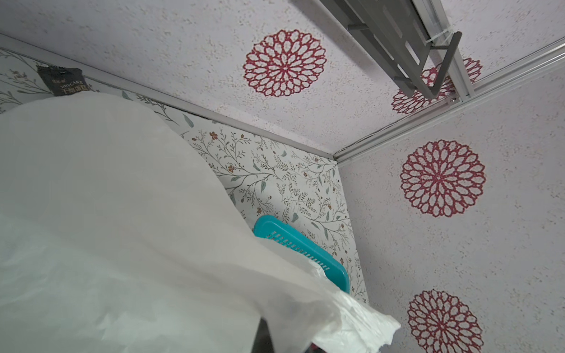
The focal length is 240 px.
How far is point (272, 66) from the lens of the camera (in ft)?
1.58

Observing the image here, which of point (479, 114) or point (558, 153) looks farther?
point (479, 114)

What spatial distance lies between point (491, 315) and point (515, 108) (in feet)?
1.59

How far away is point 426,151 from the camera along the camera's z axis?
727mm

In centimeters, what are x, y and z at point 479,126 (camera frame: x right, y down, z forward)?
(53.8, -12.8, 63.9)

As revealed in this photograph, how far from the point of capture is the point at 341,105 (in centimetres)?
63.3

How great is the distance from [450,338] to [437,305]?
0.243 ft

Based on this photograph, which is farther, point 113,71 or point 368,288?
point 368,288

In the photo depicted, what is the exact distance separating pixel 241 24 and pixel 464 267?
0.75m

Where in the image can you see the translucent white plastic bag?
(107,241)

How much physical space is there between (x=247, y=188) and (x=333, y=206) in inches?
11.82

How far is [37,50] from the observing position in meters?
0.37

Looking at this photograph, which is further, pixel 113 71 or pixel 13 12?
pixel 113 71

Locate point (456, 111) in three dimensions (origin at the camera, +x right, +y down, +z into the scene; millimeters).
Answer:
(493, -172, 666)

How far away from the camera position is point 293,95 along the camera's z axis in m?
0.57

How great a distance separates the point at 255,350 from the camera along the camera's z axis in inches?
2.64

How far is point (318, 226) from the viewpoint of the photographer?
636 millimetres

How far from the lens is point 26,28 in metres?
0.35
